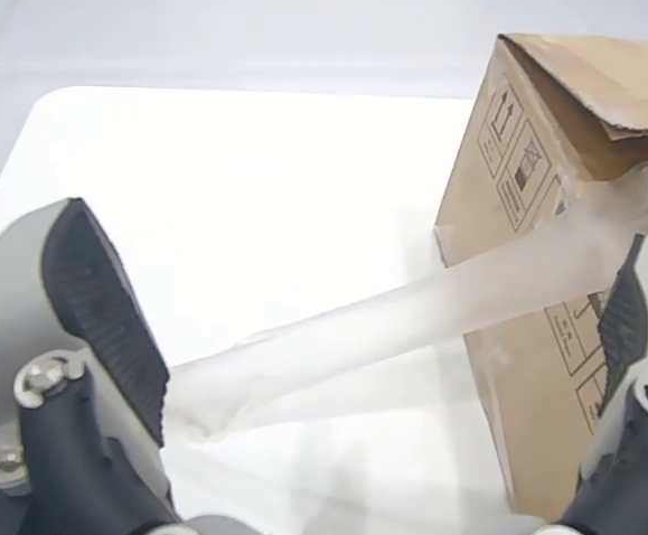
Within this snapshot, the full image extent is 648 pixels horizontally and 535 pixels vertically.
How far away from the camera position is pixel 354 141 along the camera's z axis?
1.485 feet

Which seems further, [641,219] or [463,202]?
[463,202]

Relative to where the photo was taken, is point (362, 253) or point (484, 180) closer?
point (484, 180)

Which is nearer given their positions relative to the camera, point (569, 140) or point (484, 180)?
point (569, 140)

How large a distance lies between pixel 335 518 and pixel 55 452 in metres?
0.239

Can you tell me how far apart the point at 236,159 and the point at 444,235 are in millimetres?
176

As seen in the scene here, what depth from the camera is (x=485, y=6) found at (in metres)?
1.876

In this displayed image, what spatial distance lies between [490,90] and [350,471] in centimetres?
22.1

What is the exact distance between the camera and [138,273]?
1.175 feet

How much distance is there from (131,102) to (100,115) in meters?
0.028

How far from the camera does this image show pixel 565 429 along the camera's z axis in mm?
224

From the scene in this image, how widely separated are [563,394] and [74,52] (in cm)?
165.1

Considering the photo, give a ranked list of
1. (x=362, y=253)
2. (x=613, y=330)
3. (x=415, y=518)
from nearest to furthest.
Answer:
(x=613, y=330), (x=415, y=518), (x=362, y=253)

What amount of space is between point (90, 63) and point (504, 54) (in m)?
1.501

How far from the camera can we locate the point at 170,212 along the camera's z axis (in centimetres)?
39.1

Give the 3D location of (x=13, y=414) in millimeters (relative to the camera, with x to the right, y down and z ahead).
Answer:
(-46, 22, 84)

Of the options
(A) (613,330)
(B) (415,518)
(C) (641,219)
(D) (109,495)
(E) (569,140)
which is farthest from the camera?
(B) (415,518)

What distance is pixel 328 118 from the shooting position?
1.531 ft

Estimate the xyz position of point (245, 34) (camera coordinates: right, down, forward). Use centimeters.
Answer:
(-24.8, -73.4, 163.5)

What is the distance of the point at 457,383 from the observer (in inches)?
12.95

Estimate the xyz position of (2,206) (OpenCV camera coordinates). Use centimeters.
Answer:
(-22.3, -4.2, 37.8)

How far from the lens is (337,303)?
1.179ft

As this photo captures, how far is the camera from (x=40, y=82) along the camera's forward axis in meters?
1.413
